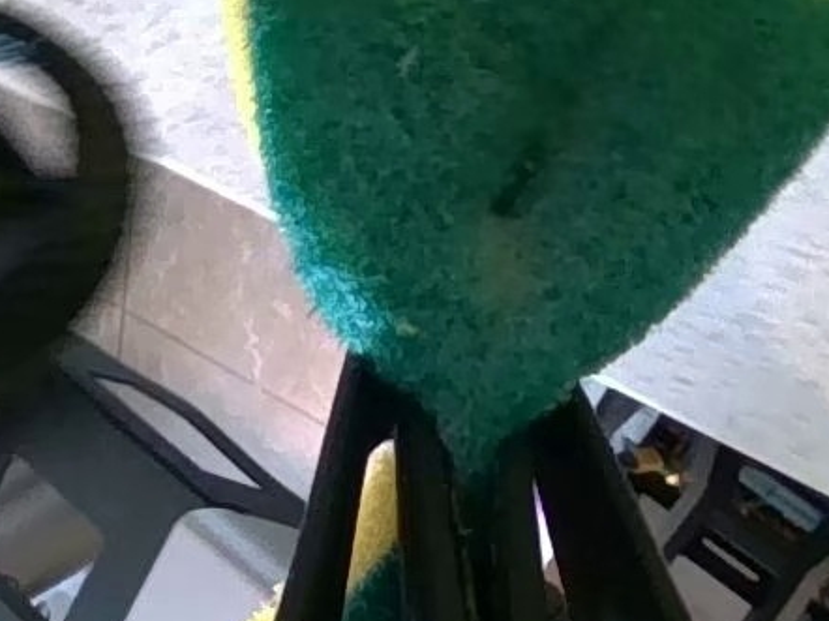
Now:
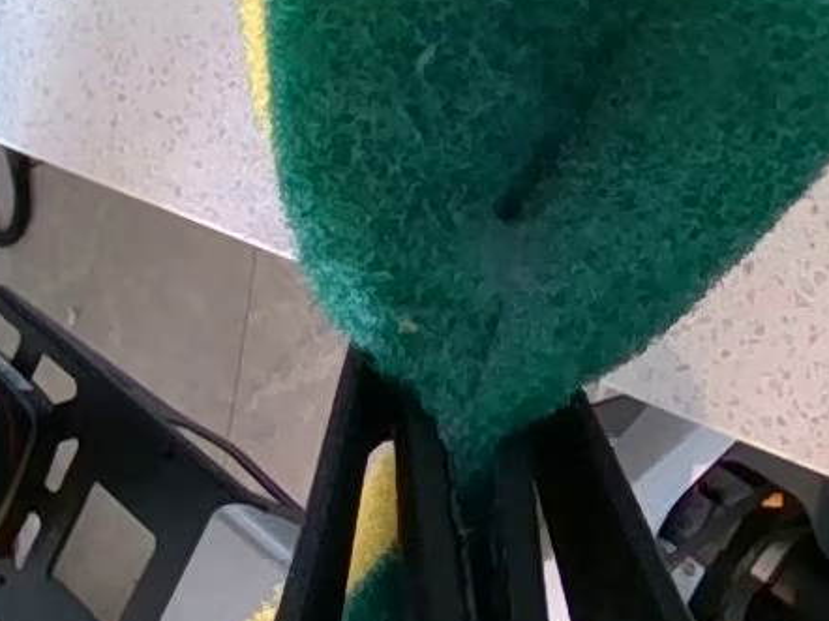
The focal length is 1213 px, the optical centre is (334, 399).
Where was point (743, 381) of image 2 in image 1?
out of view
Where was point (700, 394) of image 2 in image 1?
out of view
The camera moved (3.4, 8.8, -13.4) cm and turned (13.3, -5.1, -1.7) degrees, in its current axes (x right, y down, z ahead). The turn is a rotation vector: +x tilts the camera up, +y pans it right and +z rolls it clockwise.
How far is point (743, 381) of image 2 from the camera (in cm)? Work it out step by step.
Match in image 1: out of view, so can't triangulate
Estimated depth ≈ 38.5 cm
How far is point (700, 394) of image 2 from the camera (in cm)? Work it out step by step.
Match in image 1: out of view, so can't triangulate
Estimated depth ≈ 39.6 cm
